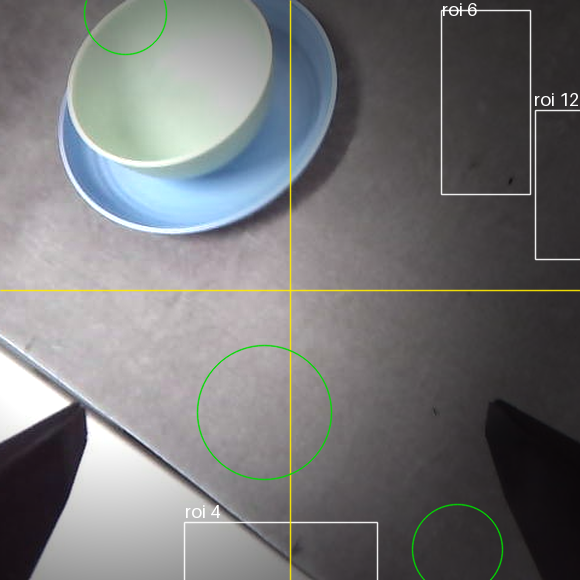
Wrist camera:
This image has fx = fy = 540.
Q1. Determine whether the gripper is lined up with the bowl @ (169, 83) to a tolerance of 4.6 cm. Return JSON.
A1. {"value": false}

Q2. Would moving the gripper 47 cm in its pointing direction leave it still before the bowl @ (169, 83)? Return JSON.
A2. {"value": false}

